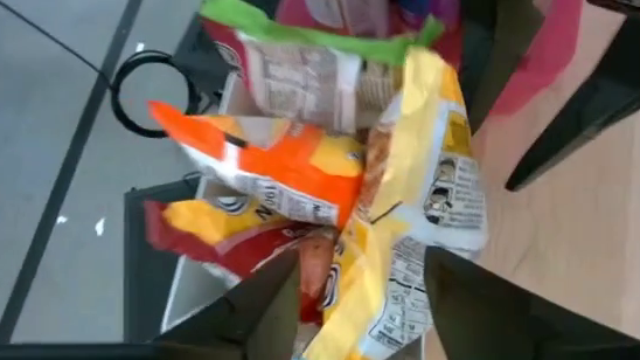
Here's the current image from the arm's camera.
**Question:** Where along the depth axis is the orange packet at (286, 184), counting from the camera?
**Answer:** Depth: 16.3 centimetres.

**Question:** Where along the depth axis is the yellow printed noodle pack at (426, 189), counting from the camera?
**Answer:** Depth: 12.2 centimetres.

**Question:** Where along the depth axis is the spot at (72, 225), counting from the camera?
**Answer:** Depth: 135.3 centimetres.

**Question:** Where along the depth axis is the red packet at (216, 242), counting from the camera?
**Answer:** Depth: 15.6 centimetres.

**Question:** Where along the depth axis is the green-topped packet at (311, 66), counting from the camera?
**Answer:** Depth: 17.4 centimetres.

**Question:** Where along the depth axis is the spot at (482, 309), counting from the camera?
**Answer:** Depth: 7.2 centimetres.

